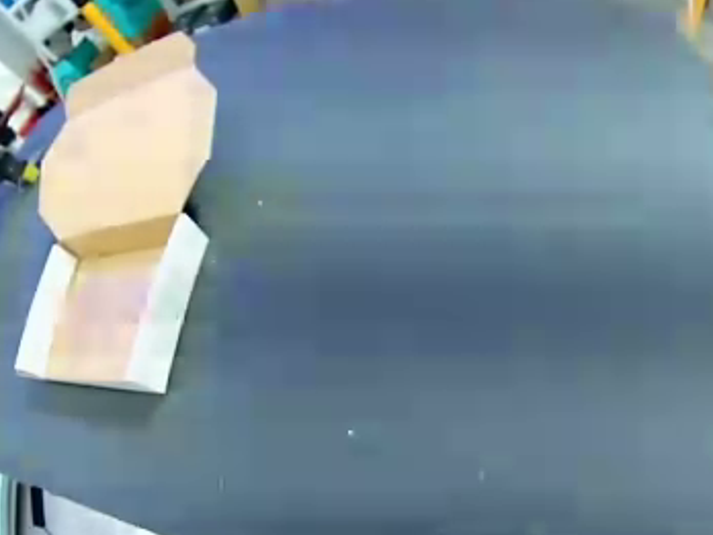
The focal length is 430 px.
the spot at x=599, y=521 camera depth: 19.1 cm
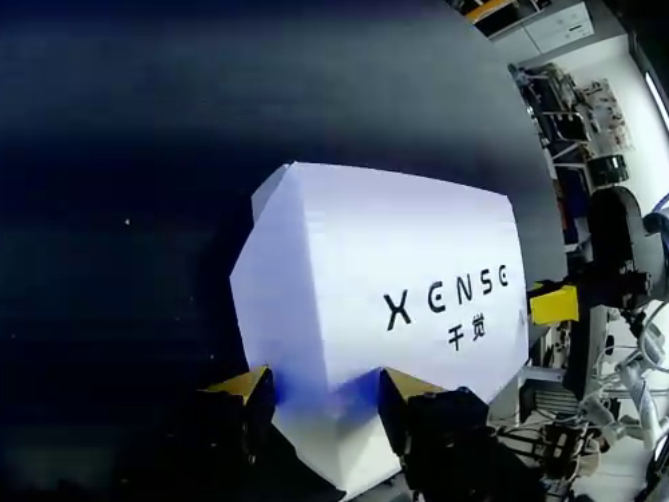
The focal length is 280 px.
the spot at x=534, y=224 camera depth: 35.3 cm
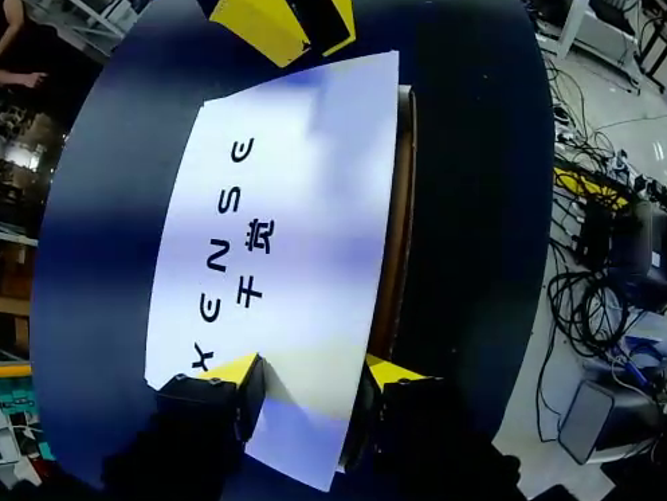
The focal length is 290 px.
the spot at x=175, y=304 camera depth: 13.5 cm
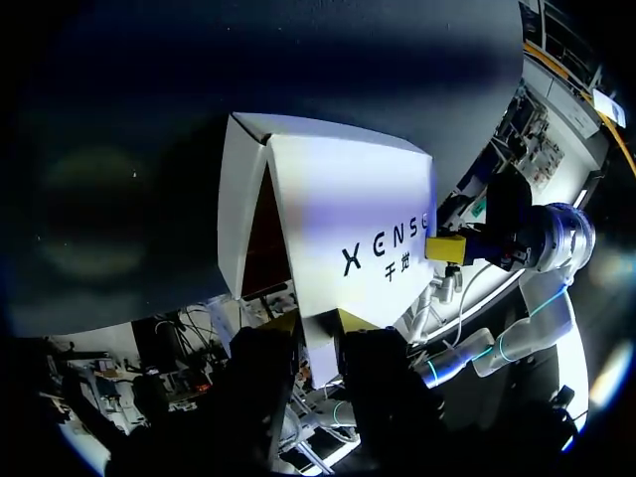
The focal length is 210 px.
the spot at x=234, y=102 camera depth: 9.1 cm
